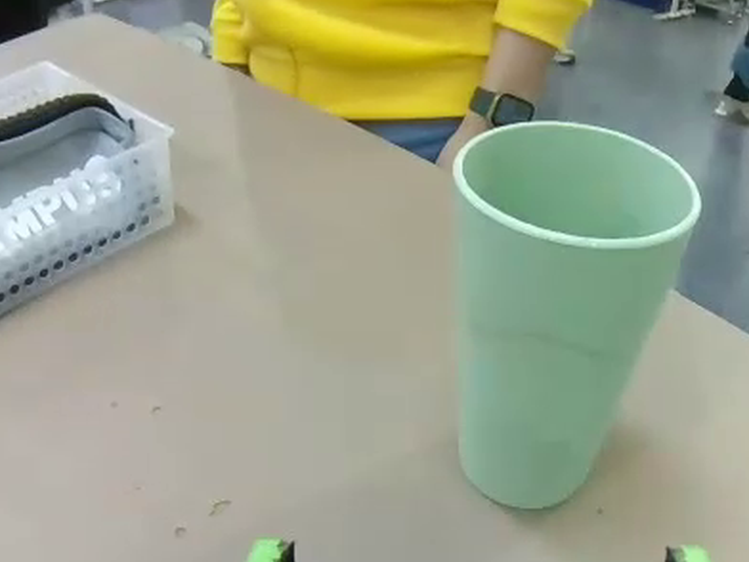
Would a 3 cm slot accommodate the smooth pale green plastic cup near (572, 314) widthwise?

No.

